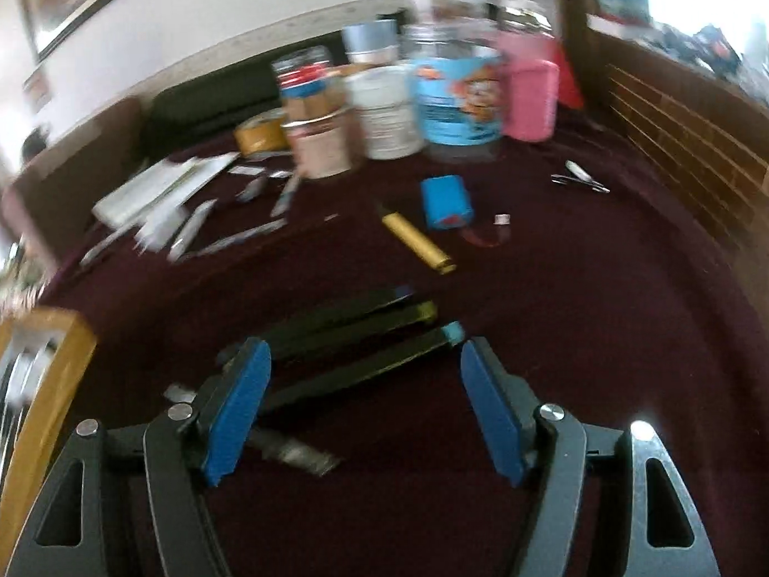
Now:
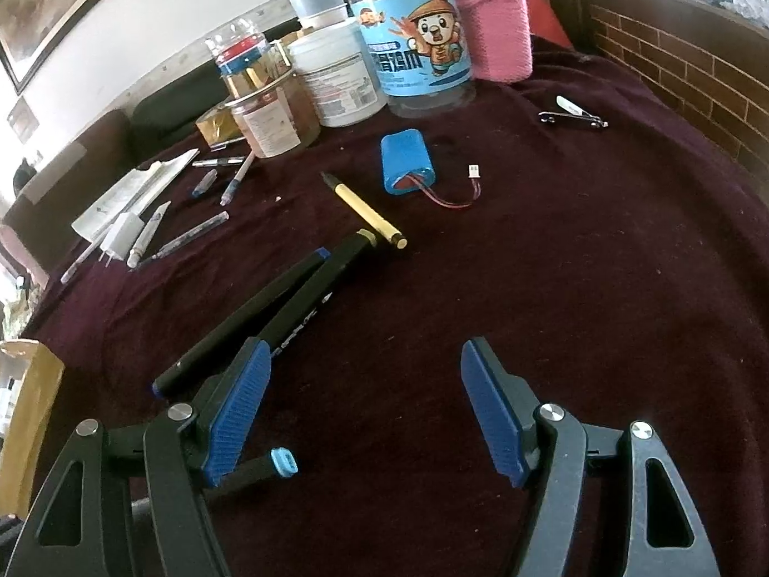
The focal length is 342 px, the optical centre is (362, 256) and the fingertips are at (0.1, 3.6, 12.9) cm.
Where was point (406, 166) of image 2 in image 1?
[451, 207]
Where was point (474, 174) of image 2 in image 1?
[503, 221]
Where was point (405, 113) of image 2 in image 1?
[440, 157]
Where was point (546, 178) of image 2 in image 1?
[557, 231]
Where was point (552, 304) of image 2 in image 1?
[558, 330]
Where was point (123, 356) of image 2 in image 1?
[162, 341]
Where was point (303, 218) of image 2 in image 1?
[353, 240]
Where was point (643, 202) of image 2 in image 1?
[632, 259]
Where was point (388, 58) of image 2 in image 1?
[439, 110]
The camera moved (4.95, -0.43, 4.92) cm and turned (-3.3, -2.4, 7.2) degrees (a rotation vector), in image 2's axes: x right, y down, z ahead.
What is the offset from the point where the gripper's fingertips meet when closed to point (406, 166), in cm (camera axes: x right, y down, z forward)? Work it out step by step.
Same point in image 1: (451, 207)
Lens distortion: small
Corrected for the turn = (451, 207) rotated by (3.3, 2.4, -7.2) degrees = (459, 174)
Disparity in x = 459 - 406 = 53 px
Pixels from centre = 459 - 362 = 97 px
Depth = (focal length * move right - pixels from centre * move ahead) / disparity = (342 * 4.95 - 97 * 4.92) / 53 = (1692.9 - 477.24) / 53 = 1215.66 / 53 = 22.9 cm
Right of the camera ≈ 3.1 cm
Down from the camera ≈ -6.2 cm
From the fingertips = (right, down, depth) - fingertips = (3.1, -6.2, 22.9) - (0.1, 3.6, 12.9) = (3.0, -9.8, 10.0) cm
Between the fingers? no
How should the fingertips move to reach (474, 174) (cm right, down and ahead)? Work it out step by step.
Same point in image 1: (503, 221)
Lens distortion: too large to triangulate
Depth by eye ≈ 21.5 cm
Right of the camera ≈ 7.5 cm
Down from the camera ≈ -5.5 cm
From the fingertips = (right, down, depth) - fingertips = (7.5, -5.5, 21.5) - (0.1, 3.6, 12.9) = (7.4, -9.1, 8.6) cm
Between the fingers? no
